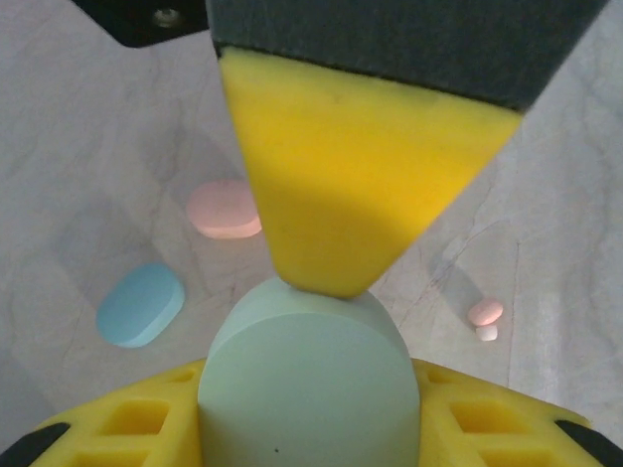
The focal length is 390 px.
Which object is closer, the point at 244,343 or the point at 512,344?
the point at 244,343

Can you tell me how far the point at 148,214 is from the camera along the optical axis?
313 mm

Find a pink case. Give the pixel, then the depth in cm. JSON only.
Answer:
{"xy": [226, 209], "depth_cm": 27.8}

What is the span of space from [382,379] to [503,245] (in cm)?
24.1

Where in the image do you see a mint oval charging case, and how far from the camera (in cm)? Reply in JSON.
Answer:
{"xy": [303, 378], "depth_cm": 6.4}

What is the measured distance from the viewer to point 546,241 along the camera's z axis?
270 mm

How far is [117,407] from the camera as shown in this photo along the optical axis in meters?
0.066

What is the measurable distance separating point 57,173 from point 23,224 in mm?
52

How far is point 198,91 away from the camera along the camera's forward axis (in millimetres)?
368

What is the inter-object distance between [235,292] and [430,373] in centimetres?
21.3

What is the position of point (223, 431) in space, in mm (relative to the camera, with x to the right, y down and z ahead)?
(-15, 34, 67)

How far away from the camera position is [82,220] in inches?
12.48

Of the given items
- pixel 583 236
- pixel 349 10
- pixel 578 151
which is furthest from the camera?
pixel 578 151

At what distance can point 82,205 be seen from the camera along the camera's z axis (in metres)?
0.324

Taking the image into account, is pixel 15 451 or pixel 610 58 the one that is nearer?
pixel 15 451

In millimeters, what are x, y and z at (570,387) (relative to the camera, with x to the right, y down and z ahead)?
(153, 91, 229)

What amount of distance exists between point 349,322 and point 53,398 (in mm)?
280

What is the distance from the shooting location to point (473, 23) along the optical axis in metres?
0.039

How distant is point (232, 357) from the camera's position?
0.211 feet

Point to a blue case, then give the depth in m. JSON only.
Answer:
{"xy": [140, 303], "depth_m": 0.253}
